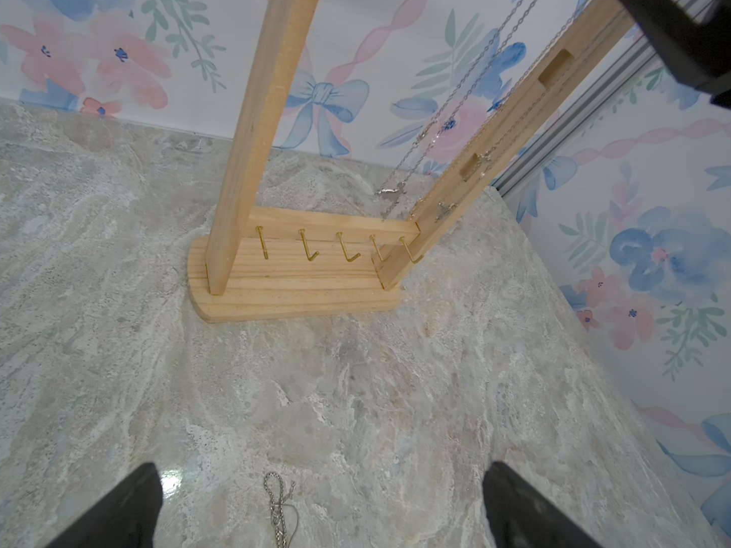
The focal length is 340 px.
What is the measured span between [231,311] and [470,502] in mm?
295

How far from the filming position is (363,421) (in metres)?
0.329

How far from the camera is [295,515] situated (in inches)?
10.12

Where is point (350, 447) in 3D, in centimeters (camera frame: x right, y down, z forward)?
(-1.6, 15.0, 31.0)

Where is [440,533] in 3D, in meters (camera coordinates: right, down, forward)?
(0.067, 0.222, 0.313)

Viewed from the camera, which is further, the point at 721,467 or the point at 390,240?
the point at 721,467

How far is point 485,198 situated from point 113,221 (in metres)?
0.654

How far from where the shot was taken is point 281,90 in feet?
0.608

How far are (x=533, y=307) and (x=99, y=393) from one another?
60.6cm

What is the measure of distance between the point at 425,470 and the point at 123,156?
1.436 feet

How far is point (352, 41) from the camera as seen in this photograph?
0.432 meters

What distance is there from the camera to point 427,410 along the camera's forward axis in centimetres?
37.7

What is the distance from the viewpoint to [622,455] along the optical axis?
514 millimetres

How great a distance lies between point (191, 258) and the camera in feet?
1.008

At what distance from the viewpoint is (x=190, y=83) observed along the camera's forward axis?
386 millimetres

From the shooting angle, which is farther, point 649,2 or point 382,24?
point 382,24

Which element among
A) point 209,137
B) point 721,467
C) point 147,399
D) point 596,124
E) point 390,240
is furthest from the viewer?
point 596,124

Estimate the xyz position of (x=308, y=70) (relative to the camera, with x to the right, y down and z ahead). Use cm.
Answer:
(-7.6, -24.7, 43.8)

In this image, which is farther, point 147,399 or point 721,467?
point 721,467

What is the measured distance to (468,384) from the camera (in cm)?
43.2

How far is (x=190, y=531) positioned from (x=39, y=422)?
0.409 ft

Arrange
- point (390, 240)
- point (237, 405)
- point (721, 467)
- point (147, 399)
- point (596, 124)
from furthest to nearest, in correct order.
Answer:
point (596, 124)
point (721, 467)
point (390, 240)
point (237, 405)
point (147, 399)

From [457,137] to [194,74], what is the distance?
0.455 m
